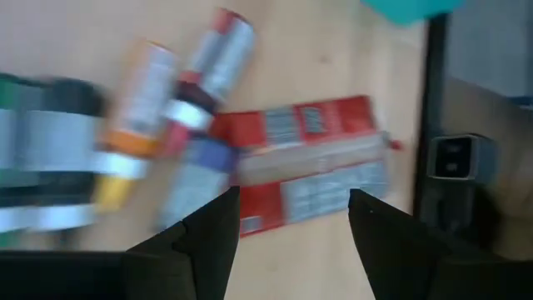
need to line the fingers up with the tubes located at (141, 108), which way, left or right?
left
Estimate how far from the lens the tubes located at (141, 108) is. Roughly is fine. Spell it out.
seven inches
